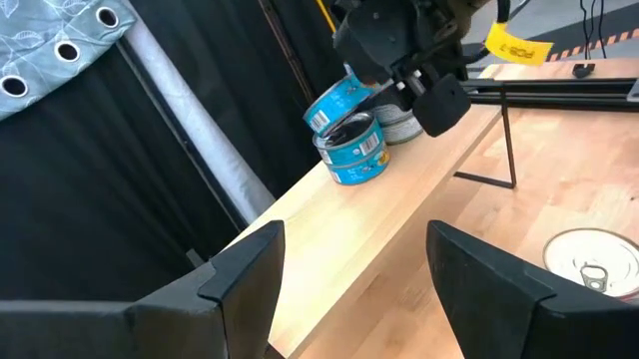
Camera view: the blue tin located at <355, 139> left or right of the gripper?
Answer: right
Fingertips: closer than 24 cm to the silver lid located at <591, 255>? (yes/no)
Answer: no
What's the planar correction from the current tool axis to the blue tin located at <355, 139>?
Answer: 2.9 cm to the right and 2.6 cm down
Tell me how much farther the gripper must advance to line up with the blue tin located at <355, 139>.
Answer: 27.8 cm
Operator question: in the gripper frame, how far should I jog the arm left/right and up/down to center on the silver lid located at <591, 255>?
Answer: 27.2 cm to the right and 13.1 cm down
